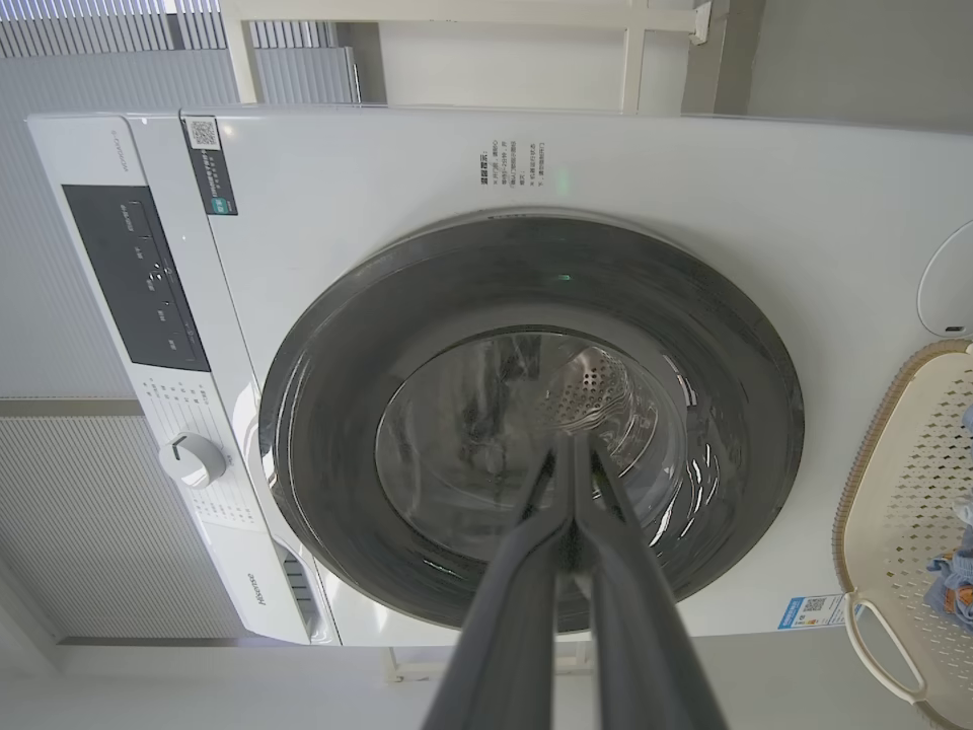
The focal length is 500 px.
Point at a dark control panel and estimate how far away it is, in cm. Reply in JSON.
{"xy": [139, 274], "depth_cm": 36.4}
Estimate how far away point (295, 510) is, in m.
0.43
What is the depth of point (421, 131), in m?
0.33
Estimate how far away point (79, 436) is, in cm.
129.5
